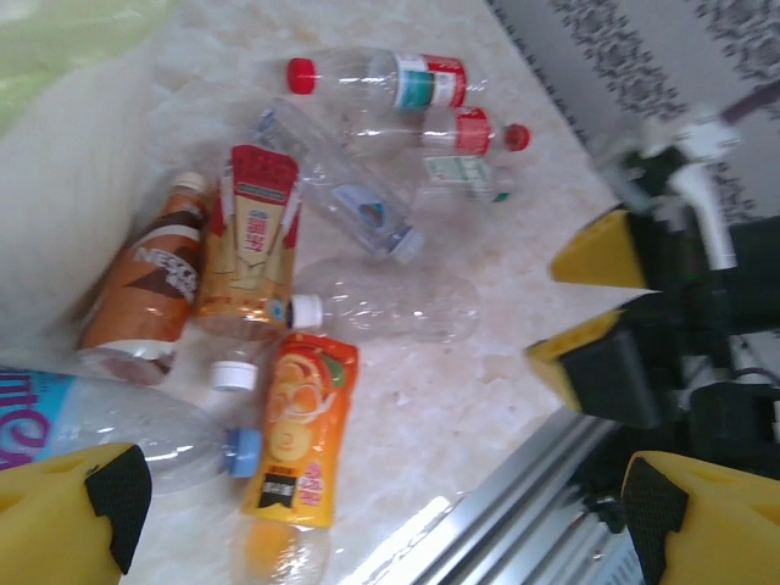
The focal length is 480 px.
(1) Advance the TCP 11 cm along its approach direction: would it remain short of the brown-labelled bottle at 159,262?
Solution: yes
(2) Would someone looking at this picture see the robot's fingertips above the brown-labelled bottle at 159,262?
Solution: no
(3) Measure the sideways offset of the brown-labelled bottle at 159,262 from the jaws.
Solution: 5.8 in to the left
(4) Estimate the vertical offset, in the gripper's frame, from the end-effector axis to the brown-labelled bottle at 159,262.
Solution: 1.8 in down
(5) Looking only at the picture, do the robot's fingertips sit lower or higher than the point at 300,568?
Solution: higher
